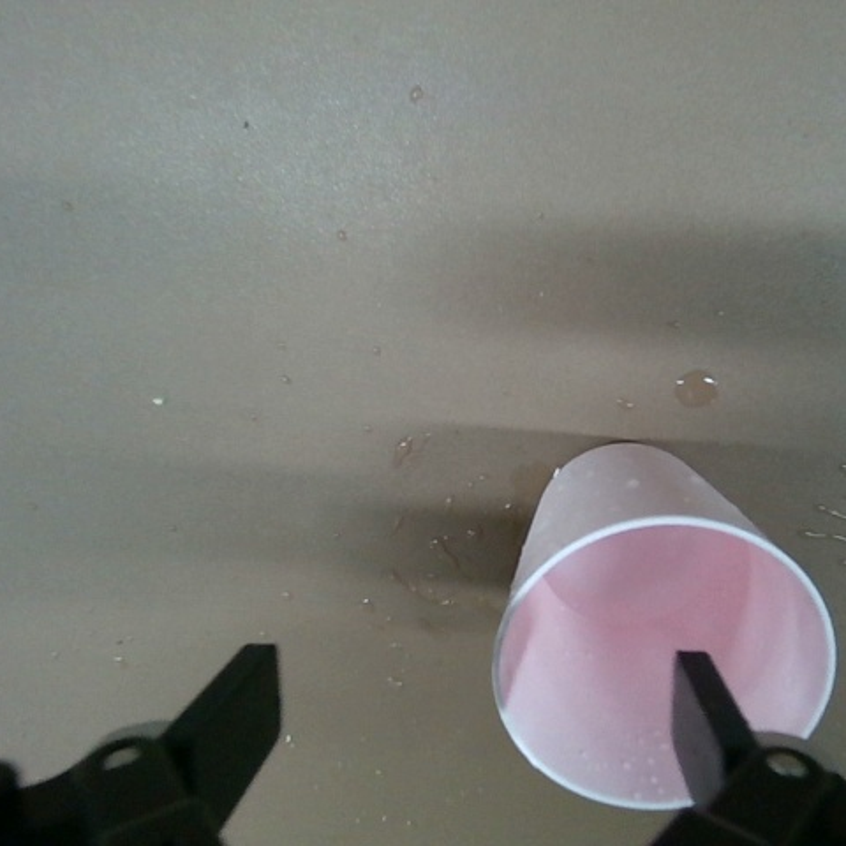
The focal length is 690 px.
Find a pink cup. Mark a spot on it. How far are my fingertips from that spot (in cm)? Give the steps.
Where the fingertips would meet: pixel (477, 688), depth ~ 16.4 cm
Pink cup: pixel (571, 651), depth ~ 20.7 cm
Forward = object depth - fingertip depth = 20.7 - 16.4 = 4.3 cm
Right of the fingertips ~ 2.6 cm
Down from the fingertips ~ 0.5 cm
Distance = sqrt(forward**2 + right**2 + down**2) = sqrt(4.3**2 + 2.6**2 + 0.5**2) = 5.0 cm
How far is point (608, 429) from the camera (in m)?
0.223
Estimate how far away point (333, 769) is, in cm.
26.9
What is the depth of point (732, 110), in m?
0.193
